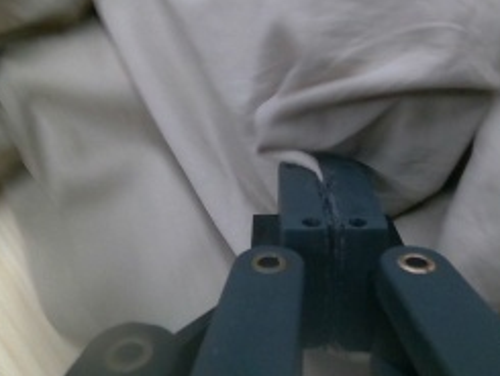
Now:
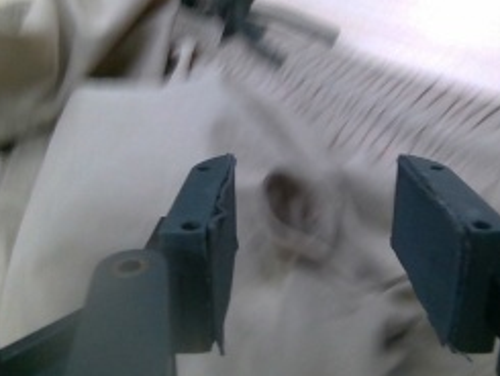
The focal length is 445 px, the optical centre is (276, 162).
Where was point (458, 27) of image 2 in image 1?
out of view
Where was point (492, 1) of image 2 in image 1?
out of view
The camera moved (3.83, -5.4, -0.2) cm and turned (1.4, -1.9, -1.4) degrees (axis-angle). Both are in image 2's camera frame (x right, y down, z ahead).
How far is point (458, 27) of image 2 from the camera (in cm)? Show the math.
In image 1: out of view, so can't triangulate
Depth by eye ~ 22.3 cm
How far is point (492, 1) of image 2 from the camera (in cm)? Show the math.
In image 1: out of view, so can't triangulate
Depth by eye ~ 22.6 cm
